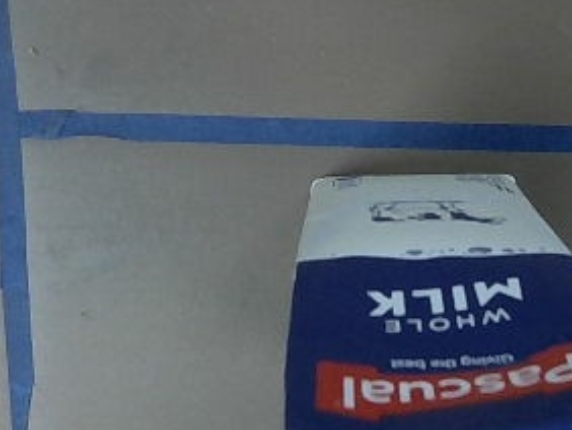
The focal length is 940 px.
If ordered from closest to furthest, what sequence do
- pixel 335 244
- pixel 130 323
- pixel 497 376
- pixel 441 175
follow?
pixel 497 376, pixel 335 244, pixel 441 175, pixel 130 323

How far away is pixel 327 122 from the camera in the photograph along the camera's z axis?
342 millimetres

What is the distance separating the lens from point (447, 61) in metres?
0.33

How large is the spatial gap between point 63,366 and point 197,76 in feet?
0.41

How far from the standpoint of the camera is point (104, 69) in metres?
0.34

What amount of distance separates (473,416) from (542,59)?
0.620 feet

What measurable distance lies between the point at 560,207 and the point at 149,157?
0.500ft

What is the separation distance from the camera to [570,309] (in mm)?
206

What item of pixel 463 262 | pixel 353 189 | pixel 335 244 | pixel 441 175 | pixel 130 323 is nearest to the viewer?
pixel 463 262

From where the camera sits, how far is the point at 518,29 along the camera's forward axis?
0.33 m

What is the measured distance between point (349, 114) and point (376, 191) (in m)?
0.04

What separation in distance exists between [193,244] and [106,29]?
3.27 inches

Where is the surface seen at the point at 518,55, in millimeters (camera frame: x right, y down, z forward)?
(82, -57, 330)

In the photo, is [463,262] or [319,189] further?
[319,189]

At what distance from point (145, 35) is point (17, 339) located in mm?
128

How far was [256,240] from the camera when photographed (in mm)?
355

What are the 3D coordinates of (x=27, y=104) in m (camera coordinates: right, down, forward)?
(-0.092, -0.040, 0.350)

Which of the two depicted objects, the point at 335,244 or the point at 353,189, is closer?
the point at 335,244

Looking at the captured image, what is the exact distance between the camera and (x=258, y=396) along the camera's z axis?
0.37 meters

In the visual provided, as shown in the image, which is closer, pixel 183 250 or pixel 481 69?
pixel 481 69

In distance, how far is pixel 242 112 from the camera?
344 millimetres

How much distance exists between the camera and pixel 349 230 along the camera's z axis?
26.7 centimetres

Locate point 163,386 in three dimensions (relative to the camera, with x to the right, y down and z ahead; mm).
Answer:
(-47, 67, 373)
